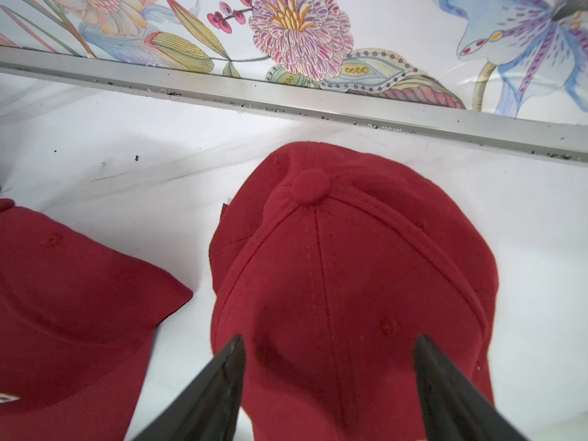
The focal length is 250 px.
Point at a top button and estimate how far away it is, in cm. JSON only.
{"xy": [311, 184], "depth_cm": 10.0}
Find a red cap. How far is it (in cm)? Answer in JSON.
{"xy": [352, 262], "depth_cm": 9.6}
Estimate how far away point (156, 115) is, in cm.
25.0
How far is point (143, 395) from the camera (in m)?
0.195
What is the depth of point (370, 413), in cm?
9.0
